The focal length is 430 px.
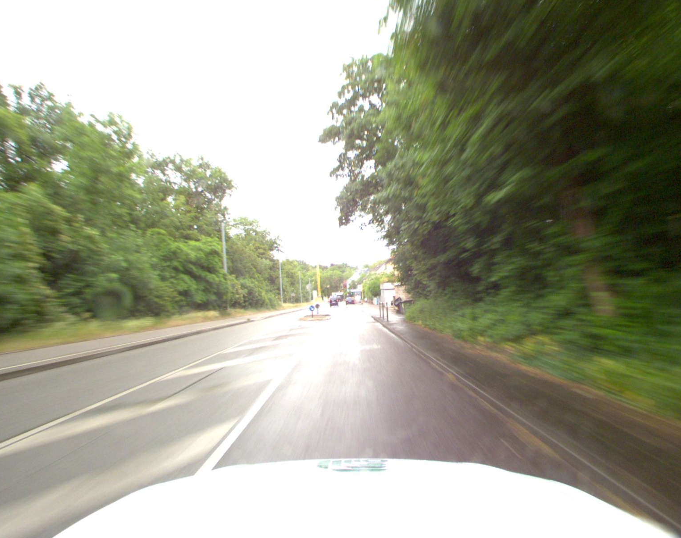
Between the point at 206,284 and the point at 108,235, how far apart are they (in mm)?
11553

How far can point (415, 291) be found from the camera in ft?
102

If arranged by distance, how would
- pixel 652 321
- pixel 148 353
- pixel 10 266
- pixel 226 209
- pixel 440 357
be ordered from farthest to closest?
1. pixel 226 209
2. pixel 10 266
3. pixel 148 353
4. pixel 440 357
5. pixel 652 321

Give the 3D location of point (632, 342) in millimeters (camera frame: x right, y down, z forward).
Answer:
(4026, 1006, 5856)

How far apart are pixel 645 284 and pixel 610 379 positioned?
6.03 ft

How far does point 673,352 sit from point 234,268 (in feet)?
197

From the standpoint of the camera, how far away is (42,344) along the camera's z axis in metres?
14.6

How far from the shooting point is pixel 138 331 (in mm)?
20939

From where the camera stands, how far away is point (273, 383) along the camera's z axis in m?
7.71

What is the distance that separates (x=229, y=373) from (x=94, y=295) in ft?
46.8

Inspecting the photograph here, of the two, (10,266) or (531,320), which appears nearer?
(531,320)

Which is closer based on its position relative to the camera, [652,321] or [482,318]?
[652,321]

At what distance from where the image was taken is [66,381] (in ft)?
27.8

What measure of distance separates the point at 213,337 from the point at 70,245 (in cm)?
783

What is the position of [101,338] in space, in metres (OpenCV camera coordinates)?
(-9.61, 2.80, 17.45)

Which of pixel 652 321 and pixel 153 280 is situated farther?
pixel 153 280

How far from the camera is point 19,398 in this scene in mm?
6951

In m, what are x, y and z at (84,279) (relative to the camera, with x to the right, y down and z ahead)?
(-12.20, 0.51, 20.82)

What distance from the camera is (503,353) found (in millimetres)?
9117

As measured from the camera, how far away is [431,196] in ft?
35.7

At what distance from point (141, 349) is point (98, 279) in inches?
321

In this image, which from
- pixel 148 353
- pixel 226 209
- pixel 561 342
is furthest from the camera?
pixel 226 209

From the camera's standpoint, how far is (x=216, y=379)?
27.1ft
